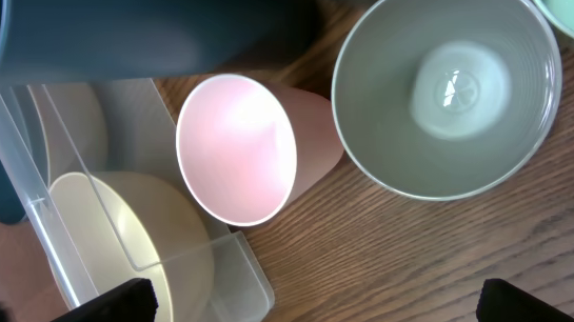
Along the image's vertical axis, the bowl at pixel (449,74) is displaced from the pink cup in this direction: up.
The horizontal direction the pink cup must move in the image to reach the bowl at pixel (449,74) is right.
